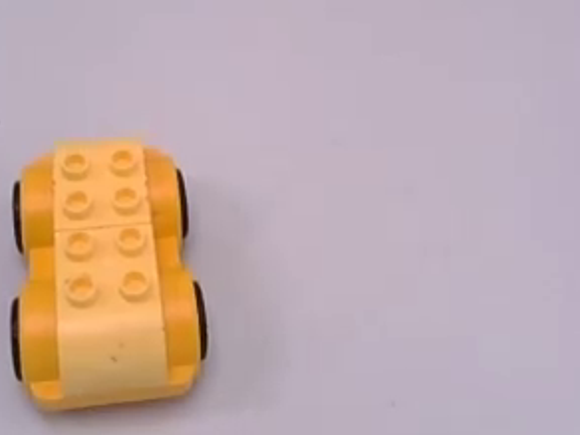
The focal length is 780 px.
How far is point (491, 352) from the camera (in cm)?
27.7
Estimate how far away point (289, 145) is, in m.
0.333
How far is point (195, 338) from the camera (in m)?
0.242
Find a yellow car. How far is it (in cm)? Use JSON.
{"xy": [108, 328], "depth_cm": 23.1}
